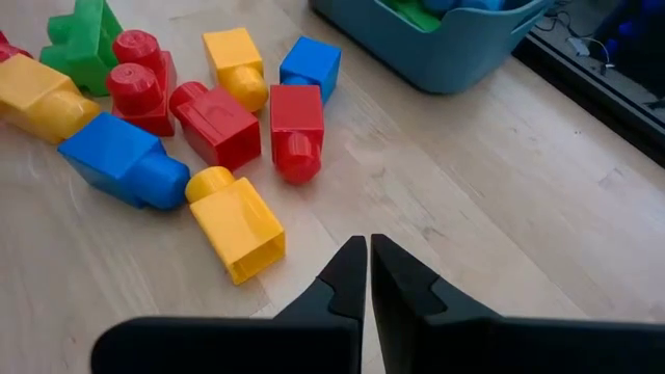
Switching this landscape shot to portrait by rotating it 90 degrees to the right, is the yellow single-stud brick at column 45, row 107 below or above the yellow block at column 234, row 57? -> above
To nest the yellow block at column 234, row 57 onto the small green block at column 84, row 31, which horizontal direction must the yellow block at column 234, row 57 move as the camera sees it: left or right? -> left
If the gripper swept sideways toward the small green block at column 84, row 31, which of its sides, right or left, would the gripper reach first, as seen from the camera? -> right
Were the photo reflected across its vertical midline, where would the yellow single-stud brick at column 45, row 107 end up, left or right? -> right
